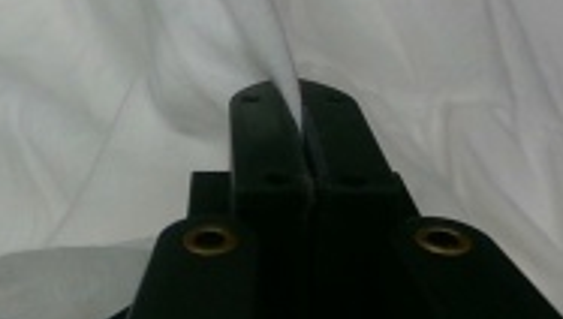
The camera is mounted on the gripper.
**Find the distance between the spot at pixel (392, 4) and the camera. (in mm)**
Roughly 282 mm.

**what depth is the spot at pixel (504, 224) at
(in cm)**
It's roughly 22.1 cm from the lens.

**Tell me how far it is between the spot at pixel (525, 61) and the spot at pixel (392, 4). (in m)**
They're about 0.058 m apart.

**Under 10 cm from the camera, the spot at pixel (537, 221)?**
No.

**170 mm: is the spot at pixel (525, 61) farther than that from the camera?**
Yes.

